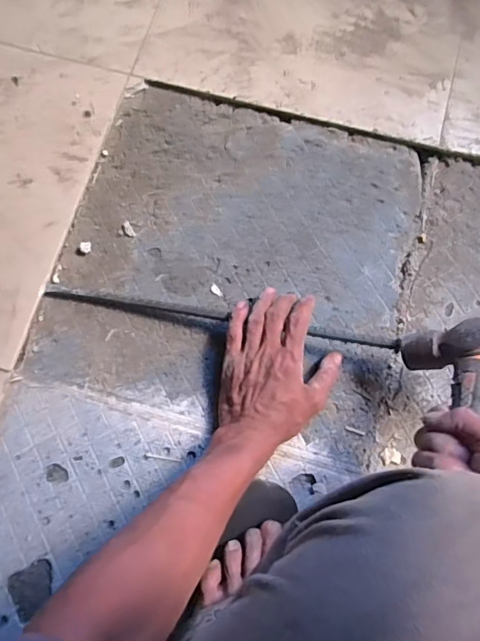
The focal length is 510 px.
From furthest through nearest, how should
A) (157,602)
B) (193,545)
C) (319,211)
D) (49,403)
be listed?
(319,211)
(49,403)
(193,545)
(157,602)

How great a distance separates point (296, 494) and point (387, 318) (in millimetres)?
218

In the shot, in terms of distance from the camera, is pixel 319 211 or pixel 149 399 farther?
pixel 319 211

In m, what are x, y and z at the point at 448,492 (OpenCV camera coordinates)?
(0.059, 0.049, 0.142)

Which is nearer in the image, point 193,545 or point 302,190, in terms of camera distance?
point 193,545

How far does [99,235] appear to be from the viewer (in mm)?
595

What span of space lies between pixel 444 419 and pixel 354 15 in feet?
1.792

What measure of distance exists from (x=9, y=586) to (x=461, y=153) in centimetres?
69.0

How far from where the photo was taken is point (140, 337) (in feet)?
1.852

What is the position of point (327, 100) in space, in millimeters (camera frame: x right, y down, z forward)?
(109, -274, 629)

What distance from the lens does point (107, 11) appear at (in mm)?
660

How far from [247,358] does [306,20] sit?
1.505 ft

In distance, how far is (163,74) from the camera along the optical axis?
64.1cm

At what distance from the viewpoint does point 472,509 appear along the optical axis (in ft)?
0.444

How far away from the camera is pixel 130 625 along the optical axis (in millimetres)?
304

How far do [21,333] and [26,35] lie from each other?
0.392 metres

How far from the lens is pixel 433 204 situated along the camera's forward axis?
1.980ft

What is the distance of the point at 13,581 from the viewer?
500 mm

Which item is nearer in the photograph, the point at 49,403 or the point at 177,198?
the point at 49,403

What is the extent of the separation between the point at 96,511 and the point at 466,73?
680mm

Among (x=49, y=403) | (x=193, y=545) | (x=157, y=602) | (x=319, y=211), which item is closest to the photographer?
(x=157, y=602)

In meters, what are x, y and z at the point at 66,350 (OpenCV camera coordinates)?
(-0.192, 0.033, 0.561)

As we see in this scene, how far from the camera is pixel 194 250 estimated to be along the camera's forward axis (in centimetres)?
59.0
